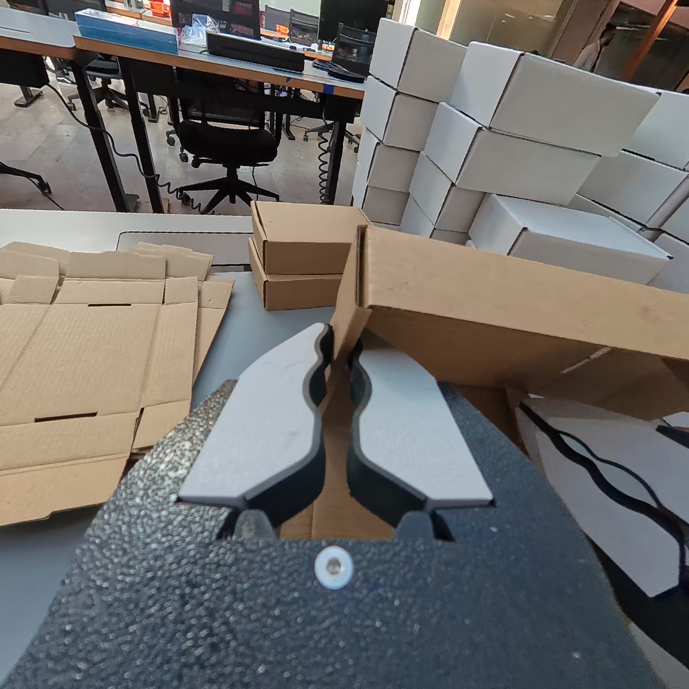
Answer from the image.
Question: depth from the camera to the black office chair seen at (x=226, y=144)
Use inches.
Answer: 66

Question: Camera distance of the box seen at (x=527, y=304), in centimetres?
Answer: 11

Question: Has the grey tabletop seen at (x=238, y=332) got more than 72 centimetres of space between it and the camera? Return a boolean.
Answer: false

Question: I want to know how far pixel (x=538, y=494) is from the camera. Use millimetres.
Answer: 64

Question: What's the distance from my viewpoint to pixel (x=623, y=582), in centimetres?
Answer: 14

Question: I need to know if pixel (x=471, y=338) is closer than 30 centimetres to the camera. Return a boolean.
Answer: true

